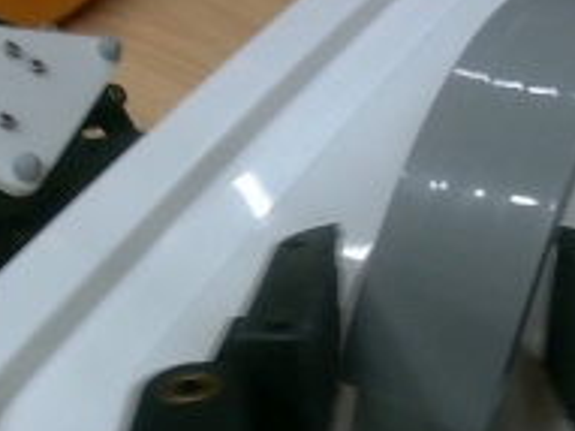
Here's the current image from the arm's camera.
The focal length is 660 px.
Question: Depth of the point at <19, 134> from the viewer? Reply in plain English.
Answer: About 17.8 centimeters.

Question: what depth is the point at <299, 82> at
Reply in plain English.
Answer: Approximately 21.5 centimeters.

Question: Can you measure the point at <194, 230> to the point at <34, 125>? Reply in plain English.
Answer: Looks like 4.8 centimeters.

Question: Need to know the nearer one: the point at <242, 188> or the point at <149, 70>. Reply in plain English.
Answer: the point at <242, 188>

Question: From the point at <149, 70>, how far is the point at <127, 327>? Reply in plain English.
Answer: Close to 23.6 centimeters.

